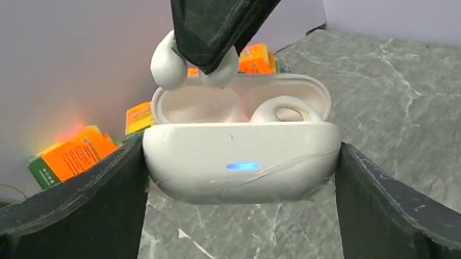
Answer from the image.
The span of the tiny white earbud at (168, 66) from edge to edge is 0.011 metres.
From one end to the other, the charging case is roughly 0.064 metres.
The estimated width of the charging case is 0.044 metres.
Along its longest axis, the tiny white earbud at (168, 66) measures 0.015 metres.
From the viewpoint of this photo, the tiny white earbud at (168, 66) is 0.132 metres away.
